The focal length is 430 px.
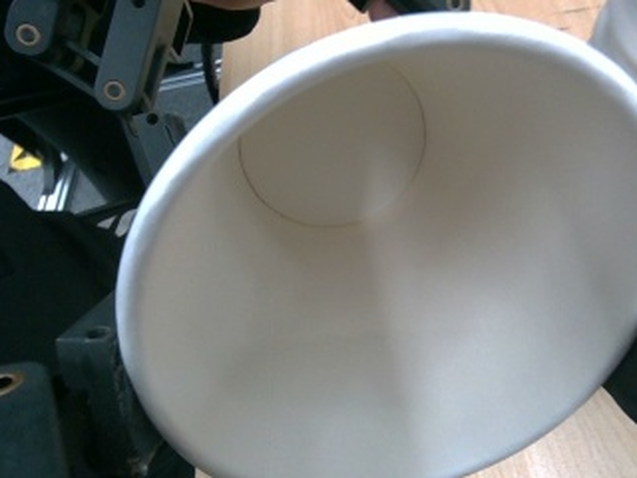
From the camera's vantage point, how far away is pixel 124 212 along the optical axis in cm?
46.0

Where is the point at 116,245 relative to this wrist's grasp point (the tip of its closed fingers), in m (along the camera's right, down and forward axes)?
(-0.186, -0.001, 0.264)

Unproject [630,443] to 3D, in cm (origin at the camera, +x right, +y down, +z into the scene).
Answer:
(15.6, 10.2, 20.3)

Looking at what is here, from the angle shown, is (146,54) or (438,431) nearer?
(438,431)

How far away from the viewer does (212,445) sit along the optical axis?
0.072 metres

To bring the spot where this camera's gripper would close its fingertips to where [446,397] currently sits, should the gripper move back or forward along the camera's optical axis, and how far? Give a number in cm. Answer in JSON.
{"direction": "back", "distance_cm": 2.3}

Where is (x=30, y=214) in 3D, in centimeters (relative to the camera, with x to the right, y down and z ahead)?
(-21.6, -1.9, 34.3)

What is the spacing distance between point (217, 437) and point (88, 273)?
300 millimetres

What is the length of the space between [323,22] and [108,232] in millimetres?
275

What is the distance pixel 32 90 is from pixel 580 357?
441mm

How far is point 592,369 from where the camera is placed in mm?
75

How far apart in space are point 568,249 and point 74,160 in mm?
526

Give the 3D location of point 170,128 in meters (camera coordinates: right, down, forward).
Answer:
(-0.040, -0.030, 0.120)

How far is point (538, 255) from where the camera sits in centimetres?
8.1

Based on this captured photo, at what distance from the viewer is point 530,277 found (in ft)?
0.275

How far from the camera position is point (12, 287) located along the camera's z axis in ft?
0.989

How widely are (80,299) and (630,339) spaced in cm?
33.1

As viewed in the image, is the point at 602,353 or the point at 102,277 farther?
the point at 102,277

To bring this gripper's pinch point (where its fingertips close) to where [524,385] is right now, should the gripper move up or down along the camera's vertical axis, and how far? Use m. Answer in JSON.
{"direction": "down", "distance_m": 0.023}

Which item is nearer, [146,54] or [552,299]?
[552,299]

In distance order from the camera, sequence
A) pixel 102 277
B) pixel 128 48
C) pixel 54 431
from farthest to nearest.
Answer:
pixel 102 277
pixel 128 48
pixel 54 431

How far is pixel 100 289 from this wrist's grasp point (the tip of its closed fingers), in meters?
0.282

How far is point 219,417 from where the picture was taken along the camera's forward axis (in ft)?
0.248

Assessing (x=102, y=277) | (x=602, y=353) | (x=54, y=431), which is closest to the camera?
(x=54, y=431)

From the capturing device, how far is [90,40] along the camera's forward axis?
0.118 m

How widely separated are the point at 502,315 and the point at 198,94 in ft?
4.504

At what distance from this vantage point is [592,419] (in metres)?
0.212
